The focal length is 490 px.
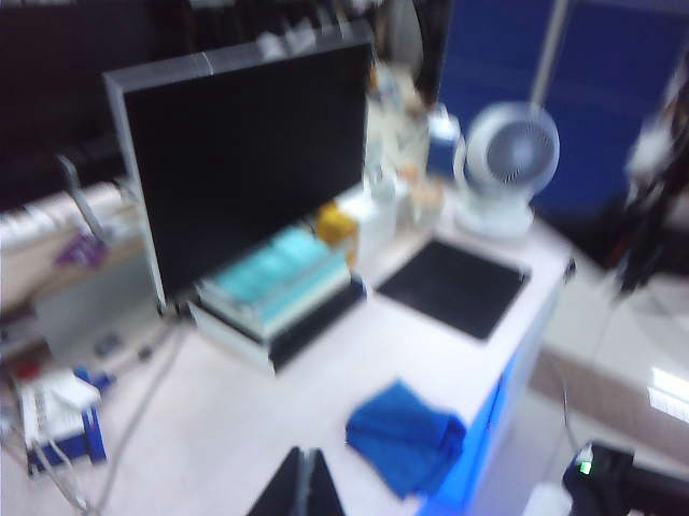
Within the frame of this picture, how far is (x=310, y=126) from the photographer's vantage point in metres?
0.871

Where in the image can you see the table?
(236, 429)

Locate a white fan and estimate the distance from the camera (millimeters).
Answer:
(506, 162), 1076 millimeters

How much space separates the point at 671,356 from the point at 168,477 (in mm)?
2186

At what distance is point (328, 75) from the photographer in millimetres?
863

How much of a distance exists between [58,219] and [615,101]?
4.477ft

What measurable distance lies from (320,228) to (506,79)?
2.394 ft

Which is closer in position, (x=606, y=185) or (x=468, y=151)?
(x=468, y=151)

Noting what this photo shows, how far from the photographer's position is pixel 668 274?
426 millimetres

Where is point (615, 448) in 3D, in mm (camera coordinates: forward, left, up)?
(627, -334, -243)

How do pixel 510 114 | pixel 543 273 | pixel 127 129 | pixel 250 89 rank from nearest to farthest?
pixel 127 129 → pixel 250 89 → pixel 510 114 → pixel 543 273

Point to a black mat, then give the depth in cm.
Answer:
(452, 286), 112.4 cm

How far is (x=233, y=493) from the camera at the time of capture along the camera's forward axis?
687 mm

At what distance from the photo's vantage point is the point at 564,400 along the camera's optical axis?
190.4cm

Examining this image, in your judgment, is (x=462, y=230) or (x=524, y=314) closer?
(x=524, y=314)

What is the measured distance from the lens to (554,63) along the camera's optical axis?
1318 mm

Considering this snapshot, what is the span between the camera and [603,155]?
1360 mm

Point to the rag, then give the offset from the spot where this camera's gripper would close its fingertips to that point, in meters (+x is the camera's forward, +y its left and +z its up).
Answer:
[405,435], offset (0.662, -0.089, -0.236)

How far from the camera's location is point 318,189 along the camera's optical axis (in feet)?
3.160

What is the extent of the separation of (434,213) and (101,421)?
2.973 ft

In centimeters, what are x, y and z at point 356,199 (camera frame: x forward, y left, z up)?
(118.0, -0.8, 14.5)
